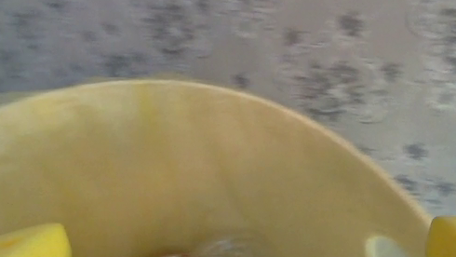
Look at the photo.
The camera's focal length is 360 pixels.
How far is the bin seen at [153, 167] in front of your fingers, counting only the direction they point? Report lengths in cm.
13 centimeters

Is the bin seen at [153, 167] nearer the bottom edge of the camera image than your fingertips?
no

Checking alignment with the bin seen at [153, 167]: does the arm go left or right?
left

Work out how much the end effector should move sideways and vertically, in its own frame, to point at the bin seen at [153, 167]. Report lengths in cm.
left by 6 centimeters / down by 7 centimeters

